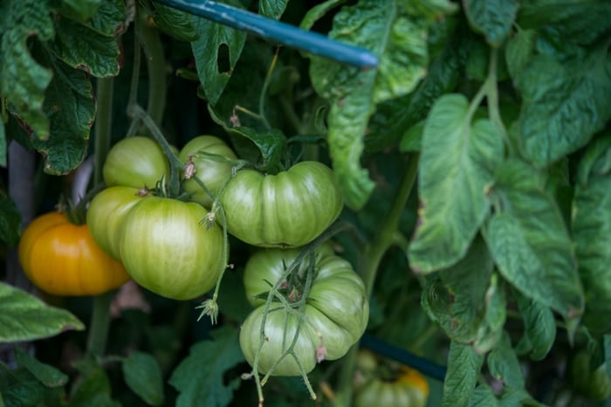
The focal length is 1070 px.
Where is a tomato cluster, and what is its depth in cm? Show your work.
Location: (199, 243)
Edge pixels: (39, 219), (367, 300)
Apparent span = √((367 − 39)² + (300 − 219)²) = 338 px
True span ≈ 22.0 cm
Depth = focal length × true span / apparent span = 1070 × 22.0 / 338 = 69.6 cm
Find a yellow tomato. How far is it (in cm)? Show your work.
Location: (66, 258)
Edge pixels: (23, 235), (118, 286)
Apparent span = √((118 − 23)² + (286 − 235)²) = 108 px
True span ≈ 8.0 cm
Depth = focal length × true span / apparent span = 1070 × 8.0 / 108 = 79.3 cm
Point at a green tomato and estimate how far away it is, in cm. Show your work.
Location: (319, 312)
Edge pixels: (240, 344), (362, 282)
Apparent span = √((362 − 240)² + (344 − 282)²) = 137 px
True span ≈ 9.0 cm
Depth = focal length × true span / apparent span = 1070 × 9.0 / 137 = 70.3 cm
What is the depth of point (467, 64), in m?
0.628
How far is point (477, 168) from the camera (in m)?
0.586
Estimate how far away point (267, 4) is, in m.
0.672
